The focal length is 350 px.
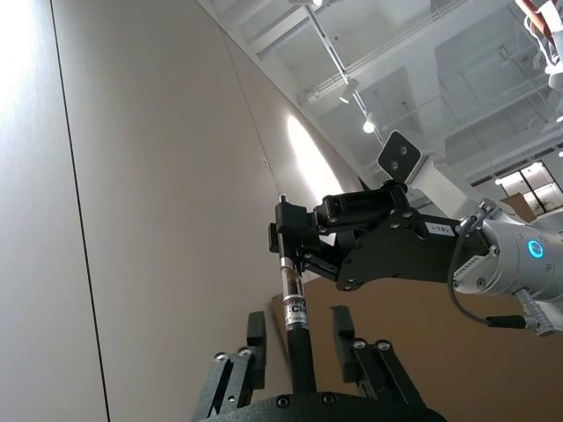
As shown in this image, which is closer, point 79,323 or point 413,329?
point 79,323

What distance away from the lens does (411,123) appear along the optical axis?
4.370 ft

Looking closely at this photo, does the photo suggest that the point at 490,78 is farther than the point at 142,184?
Yes

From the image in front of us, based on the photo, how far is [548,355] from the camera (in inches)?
6.28

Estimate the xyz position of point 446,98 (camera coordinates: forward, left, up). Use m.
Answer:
(1.258, -0.600, 0.428)

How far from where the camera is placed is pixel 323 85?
1081 millimetres

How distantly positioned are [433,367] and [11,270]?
0.186 meters

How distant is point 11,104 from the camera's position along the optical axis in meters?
0.120

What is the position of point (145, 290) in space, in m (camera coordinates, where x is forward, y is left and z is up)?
(0.136, 0.054, -0.030)

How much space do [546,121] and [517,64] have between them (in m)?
0.399

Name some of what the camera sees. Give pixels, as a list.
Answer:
- pen (293,326)

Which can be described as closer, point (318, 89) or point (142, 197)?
point (142, 197)

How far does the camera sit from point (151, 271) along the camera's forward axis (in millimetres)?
143

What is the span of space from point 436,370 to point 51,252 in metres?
0.180

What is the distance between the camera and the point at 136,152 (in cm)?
17.1

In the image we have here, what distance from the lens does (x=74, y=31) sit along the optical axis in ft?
0.560

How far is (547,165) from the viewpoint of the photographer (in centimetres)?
165.2

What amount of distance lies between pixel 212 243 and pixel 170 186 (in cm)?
3.8
